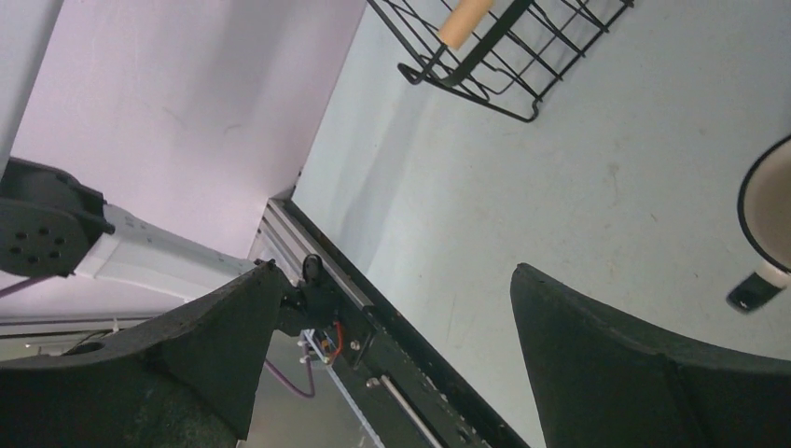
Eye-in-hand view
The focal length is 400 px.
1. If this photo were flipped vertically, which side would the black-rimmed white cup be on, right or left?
right
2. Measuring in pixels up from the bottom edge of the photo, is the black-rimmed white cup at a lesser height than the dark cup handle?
no
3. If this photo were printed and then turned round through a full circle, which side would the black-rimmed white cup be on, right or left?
right
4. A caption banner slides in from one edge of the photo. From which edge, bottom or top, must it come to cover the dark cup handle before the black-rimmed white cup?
bottom
